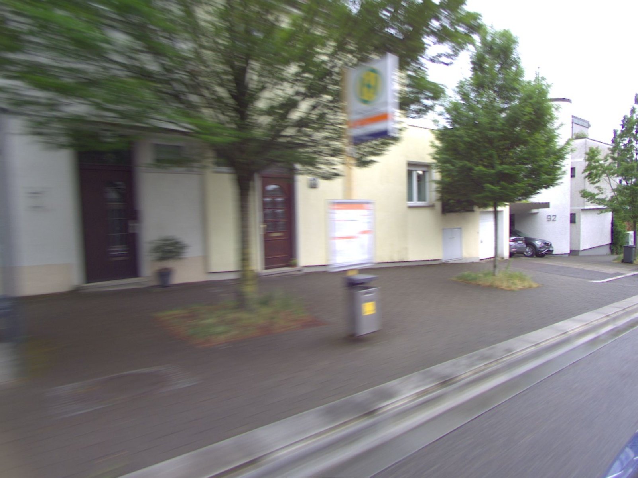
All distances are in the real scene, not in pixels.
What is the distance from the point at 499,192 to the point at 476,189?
104cm

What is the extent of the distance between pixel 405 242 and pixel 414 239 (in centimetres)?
49

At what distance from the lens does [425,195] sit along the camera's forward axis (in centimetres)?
1475

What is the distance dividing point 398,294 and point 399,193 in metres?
5.36

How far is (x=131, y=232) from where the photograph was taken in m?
8.21

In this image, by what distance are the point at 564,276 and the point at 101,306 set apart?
44.4 feet

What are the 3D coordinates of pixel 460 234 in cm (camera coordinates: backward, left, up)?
(-1559, -566, 19)

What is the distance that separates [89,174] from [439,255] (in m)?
11.4

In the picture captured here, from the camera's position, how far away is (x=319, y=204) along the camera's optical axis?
11047mm

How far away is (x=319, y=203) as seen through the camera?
36.3 feet

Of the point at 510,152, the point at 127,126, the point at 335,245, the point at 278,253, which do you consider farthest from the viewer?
the point at 510,152

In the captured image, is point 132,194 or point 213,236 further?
point 213,236

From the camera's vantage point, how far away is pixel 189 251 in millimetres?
8878

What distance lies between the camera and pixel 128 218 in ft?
26.7

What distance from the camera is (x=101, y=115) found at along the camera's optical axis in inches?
162

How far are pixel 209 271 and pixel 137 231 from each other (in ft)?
5.74

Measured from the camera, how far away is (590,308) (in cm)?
702

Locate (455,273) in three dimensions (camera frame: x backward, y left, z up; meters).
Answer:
(-12.05, -4.21, -1.03)

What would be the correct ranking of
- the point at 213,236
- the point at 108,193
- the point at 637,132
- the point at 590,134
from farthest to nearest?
the point at 590,134 > the point at 637,132 > the point at 213,236 > the point at 108,193

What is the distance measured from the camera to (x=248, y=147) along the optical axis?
231 inches

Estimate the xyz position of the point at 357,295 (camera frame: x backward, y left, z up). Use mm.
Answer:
(-8076, -798, -1115)

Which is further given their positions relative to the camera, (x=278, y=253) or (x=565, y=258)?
(x=565, y=258)

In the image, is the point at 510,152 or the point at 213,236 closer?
the point at 213,236
